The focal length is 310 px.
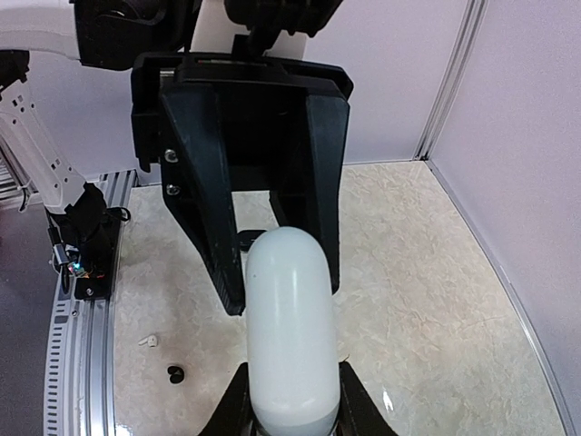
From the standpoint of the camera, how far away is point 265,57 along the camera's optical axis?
0.127m

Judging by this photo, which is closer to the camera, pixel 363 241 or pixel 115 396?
pixel 115 396

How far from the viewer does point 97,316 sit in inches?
16.35

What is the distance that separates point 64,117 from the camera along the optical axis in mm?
499

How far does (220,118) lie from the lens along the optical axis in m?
0.101

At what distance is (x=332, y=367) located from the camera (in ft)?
0.228

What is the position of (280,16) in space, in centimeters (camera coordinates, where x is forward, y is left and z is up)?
(8.5, 0.3, 6.4)

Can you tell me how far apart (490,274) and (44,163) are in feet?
2.546

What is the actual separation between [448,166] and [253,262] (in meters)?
0.744

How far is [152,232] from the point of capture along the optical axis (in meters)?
0.534

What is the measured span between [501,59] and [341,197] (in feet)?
1.468

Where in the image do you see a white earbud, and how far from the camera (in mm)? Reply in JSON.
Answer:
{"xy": [148, 341], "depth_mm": 401}

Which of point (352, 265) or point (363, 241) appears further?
point (363, 241)

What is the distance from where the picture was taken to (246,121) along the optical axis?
0.410 feet

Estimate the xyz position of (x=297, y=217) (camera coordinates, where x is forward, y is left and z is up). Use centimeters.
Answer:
(13.6, -0.2, 0.0)

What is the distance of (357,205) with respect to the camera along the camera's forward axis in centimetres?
61.6

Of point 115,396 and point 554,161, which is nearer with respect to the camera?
point 115,396

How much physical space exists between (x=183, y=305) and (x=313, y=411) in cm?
43.5
